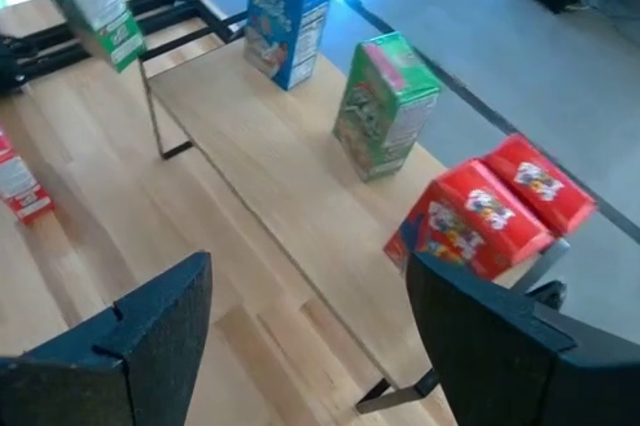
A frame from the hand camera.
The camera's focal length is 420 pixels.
**Let's figure out how wide the green cereal box @ column 391, row 91 is. Give it in cm.**
8.0 cm

**How long would the green cereal box @ column 391, row 91 be if I held it up to a ruler, in cm?**
13.2 cm

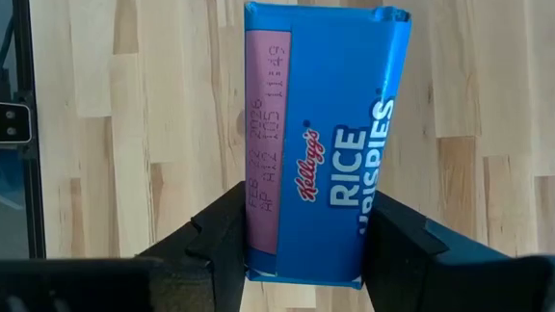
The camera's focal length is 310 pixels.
**Let's figure out how wide the blue cereal box @ column 326, row 52 is. Give it in cm.**
3.4 cm

**How long would the blue cereal box @ column 326, row 52 be if I held it up to a ruler, in cm?**
7.0 cm

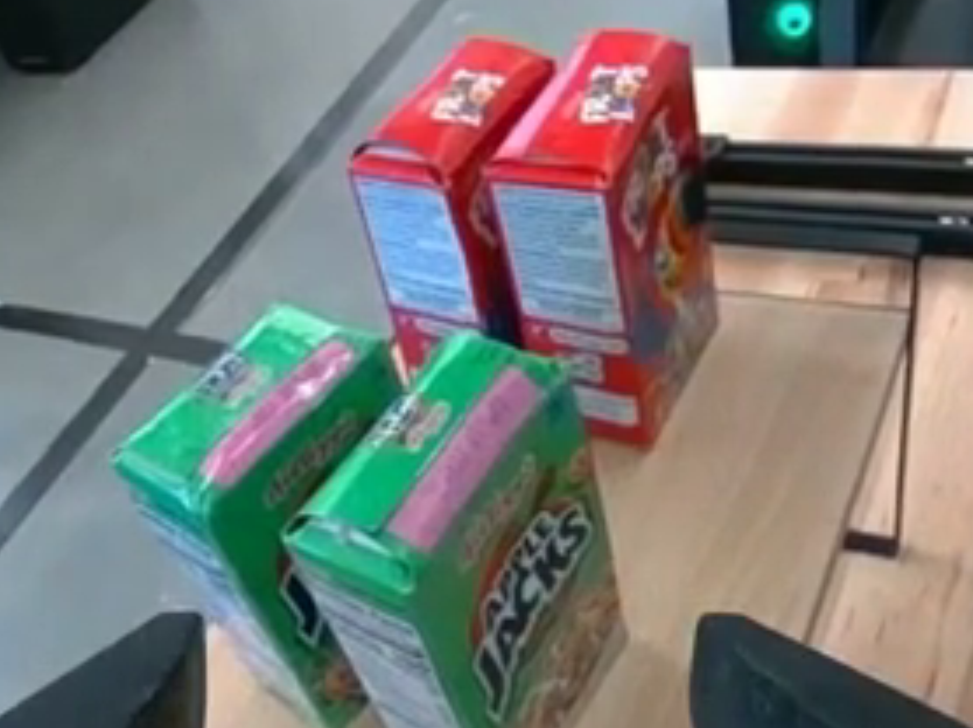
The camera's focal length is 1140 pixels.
**How long would the red box @ column 600, row 162 be if I held it up to a ruler, in cm?**
13.4 cm

